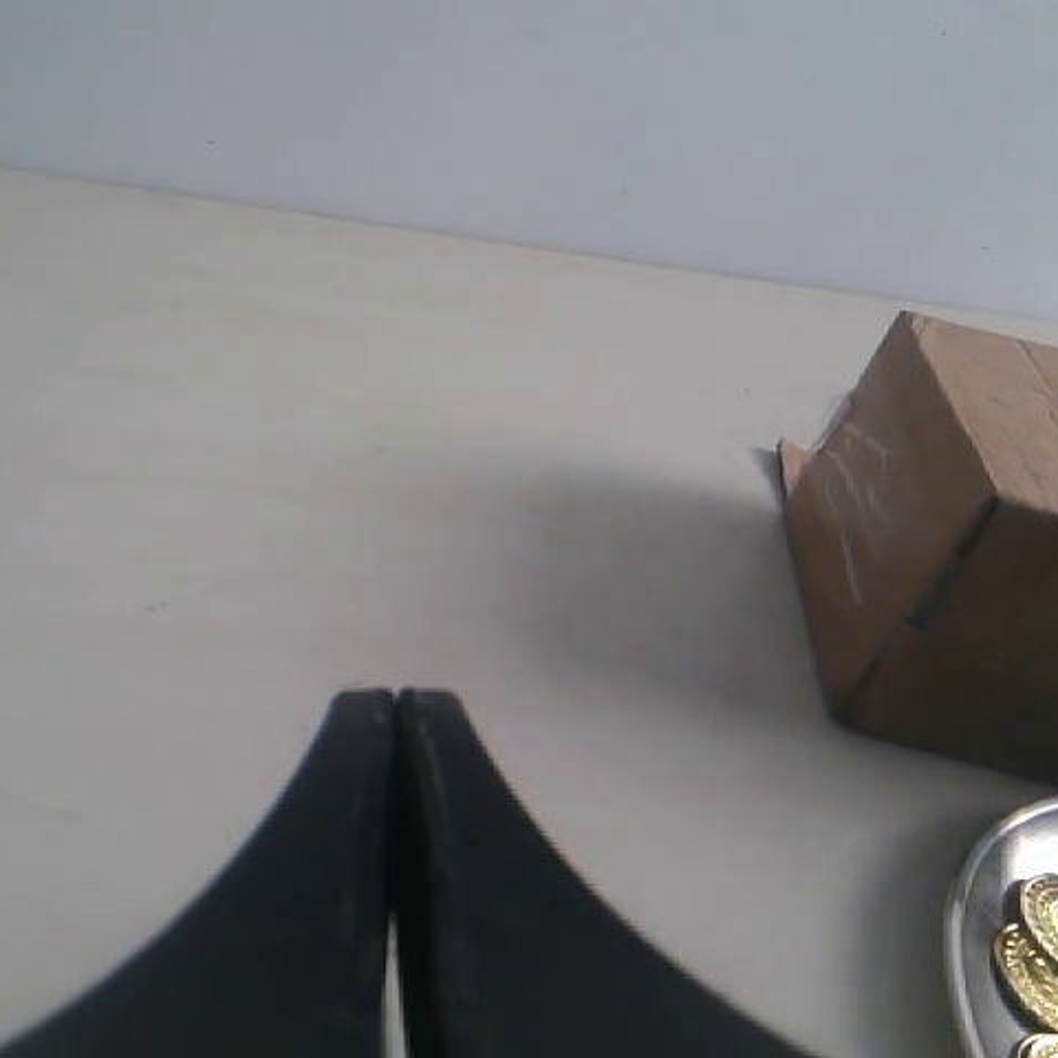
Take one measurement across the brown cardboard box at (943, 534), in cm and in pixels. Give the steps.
Physical size ≈ 16.2 cm
Edge pixels: (943, 322), (943, 752)
Size in pixels = 752 − 322 = 430 px
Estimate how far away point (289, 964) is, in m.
0.067
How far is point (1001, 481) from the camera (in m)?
0.332
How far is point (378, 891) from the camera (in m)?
0.080
